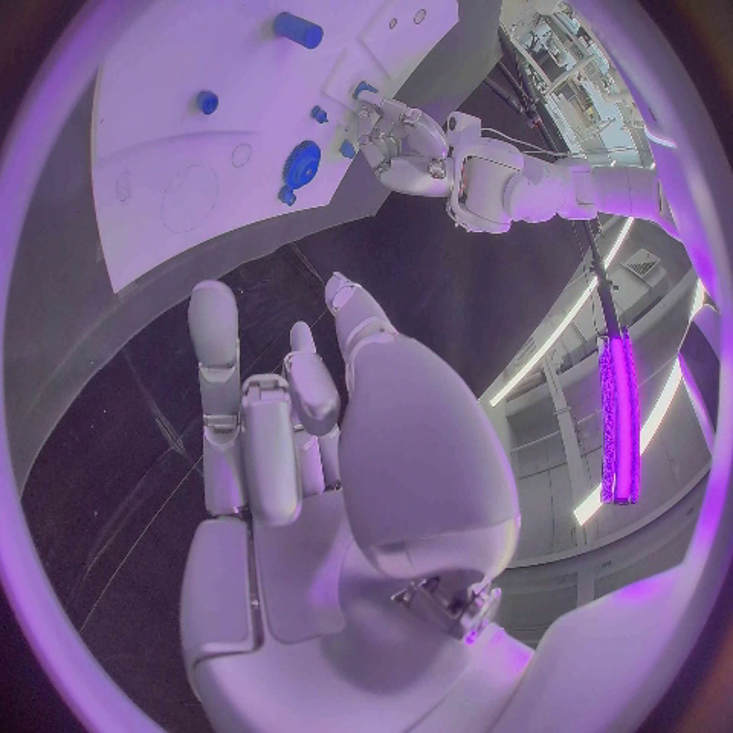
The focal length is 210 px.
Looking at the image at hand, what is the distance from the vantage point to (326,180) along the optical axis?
0.313 metres

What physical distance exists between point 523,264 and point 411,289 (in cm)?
68.8

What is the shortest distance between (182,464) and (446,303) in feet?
4.152

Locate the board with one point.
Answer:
(184, 138)

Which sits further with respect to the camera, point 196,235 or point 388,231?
point 388,231

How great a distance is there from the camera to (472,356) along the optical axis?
1.087m

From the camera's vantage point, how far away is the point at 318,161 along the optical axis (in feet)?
0.745

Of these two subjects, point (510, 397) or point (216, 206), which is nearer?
point (216, 206)

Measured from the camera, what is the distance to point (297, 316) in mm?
858

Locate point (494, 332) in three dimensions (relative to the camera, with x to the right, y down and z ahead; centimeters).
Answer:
(78.1, -15.8, 103.3)

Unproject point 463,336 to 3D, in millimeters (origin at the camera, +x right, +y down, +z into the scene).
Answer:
(585, -133, 1060)

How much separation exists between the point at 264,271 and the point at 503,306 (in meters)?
1.236

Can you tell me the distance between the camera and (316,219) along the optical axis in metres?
0.403

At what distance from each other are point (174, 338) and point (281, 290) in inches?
17.96

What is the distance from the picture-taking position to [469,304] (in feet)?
3.298

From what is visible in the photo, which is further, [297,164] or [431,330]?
[431,330]

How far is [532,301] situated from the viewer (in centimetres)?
95.7

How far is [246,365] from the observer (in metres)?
0.689
